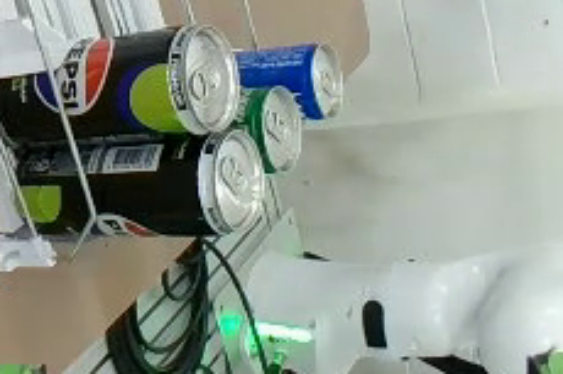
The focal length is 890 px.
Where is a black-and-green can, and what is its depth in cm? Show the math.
Position in the image: (165, 79)
Edges: (110, 38), (116, 135)
Span in pixels = √((116 − 110)² + (135 − 38)²) = 97 px
Physical span ≈ 4.9 cm
Depth = focal length × physical span ÷ span in pixels = 890 × 4.9 ÷ 97 = 45.0 cm
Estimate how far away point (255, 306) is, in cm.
101.0
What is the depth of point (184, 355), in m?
0.907
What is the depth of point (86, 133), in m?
0.455
